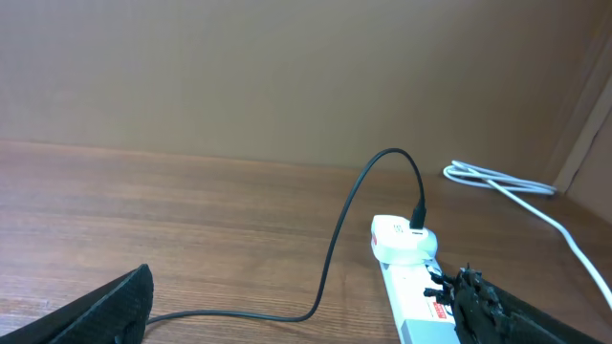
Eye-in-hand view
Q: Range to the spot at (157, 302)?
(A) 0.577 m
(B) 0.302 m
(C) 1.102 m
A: B
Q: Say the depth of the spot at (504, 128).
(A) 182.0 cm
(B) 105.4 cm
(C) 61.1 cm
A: C
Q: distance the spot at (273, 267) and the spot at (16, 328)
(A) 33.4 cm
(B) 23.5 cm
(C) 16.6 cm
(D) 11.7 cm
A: B
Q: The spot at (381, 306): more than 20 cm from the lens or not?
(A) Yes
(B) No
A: A
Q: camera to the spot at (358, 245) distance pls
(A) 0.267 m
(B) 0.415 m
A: B
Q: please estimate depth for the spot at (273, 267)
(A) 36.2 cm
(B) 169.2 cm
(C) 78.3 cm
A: A
